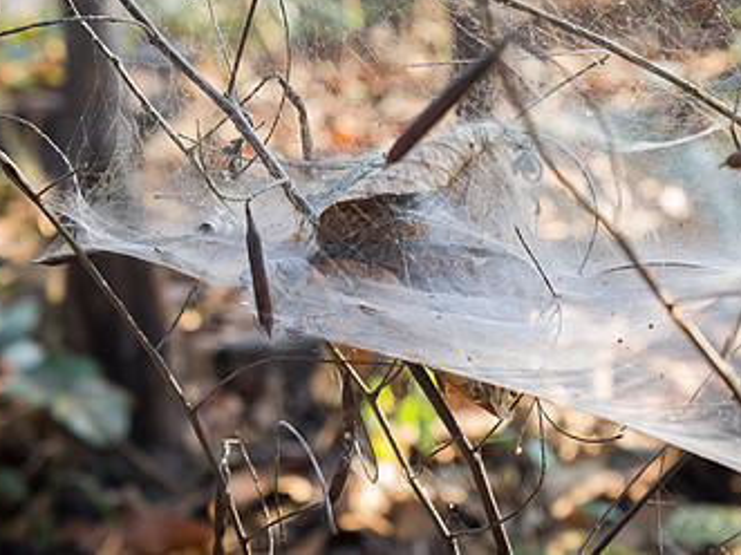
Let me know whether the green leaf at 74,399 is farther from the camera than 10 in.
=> yes
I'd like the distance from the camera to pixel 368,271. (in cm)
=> 41.6
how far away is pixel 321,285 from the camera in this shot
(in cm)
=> 41.5
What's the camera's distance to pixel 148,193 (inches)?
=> 19.6
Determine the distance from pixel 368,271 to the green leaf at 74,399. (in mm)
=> 405
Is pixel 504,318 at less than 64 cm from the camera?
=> yes
